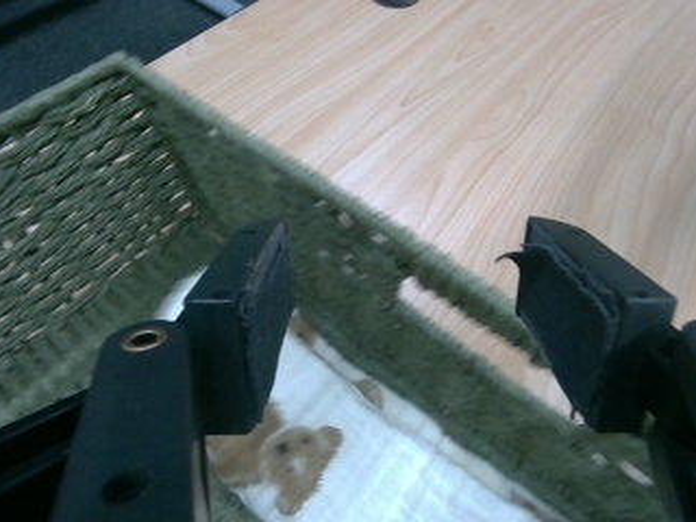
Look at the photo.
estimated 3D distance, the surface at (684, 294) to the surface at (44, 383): 0.36 m
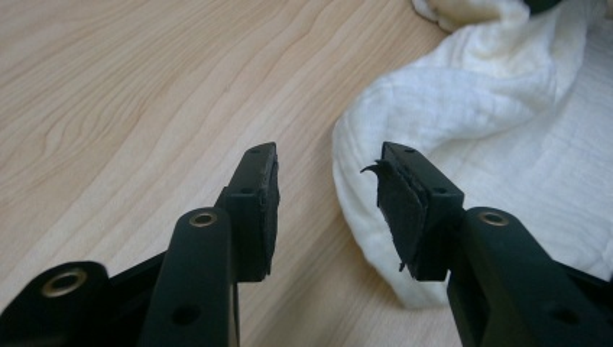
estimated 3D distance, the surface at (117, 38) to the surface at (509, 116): 0.23 m
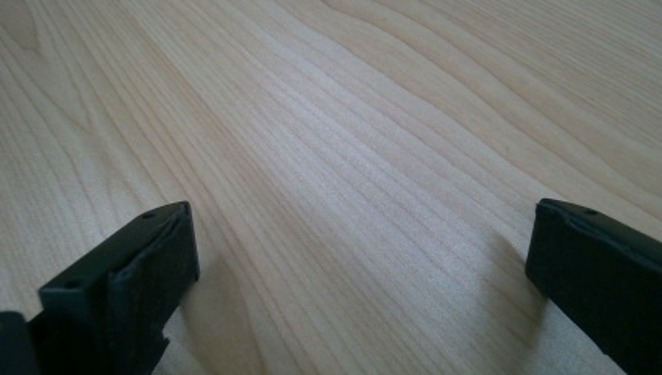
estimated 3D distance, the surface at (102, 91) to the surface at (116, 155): 0.03 m
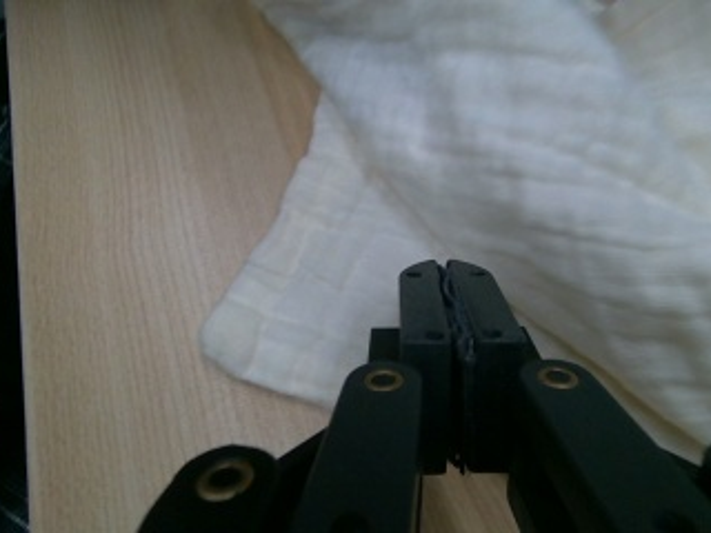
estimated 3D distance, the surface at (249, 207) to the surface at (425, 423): 0.09 m
